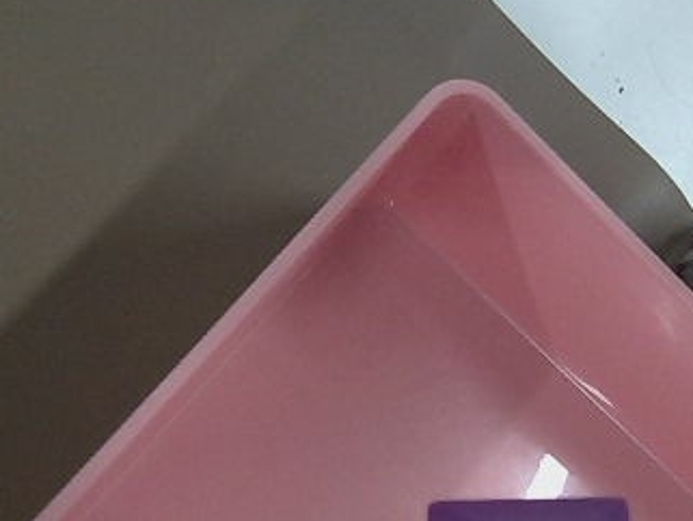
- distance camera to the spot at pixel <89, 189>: 14 inches.
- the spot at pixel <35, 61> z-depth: 14 inches.
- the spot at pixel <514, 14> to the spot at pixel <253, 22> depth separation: 6 inches.
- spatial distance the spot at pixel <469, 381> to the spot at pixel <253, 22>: 6 inches.
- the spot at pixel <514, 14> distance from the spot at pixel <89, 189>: 10 inches.
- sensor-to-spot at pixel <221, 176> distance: 14 inches.
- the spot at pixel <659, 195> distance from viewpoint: 16 inches.
